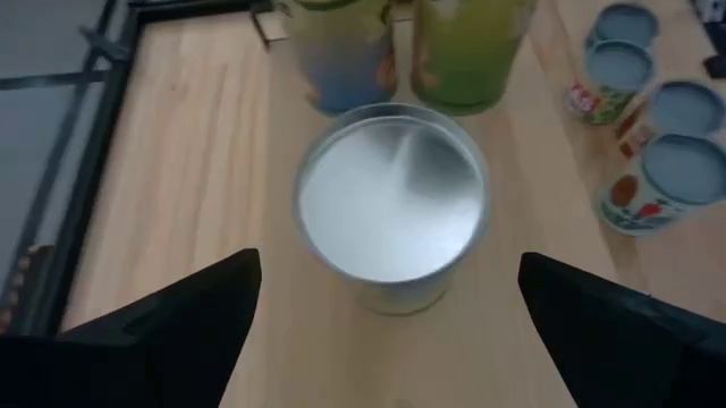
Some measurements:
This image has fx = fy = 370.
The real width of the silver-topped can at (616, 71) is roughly 6 cm.
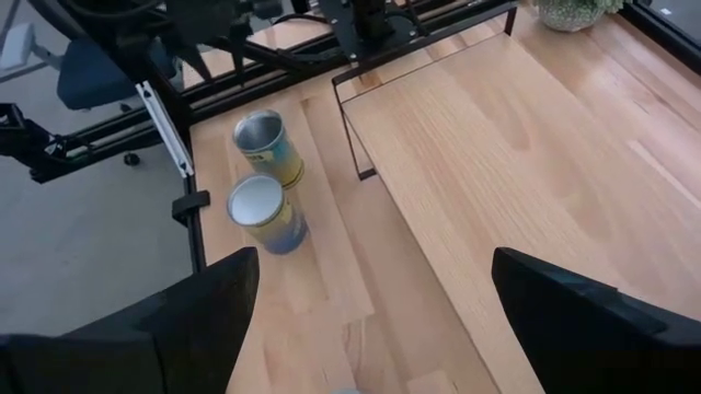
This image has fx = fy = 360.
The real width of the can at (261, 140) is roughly 6 cm.
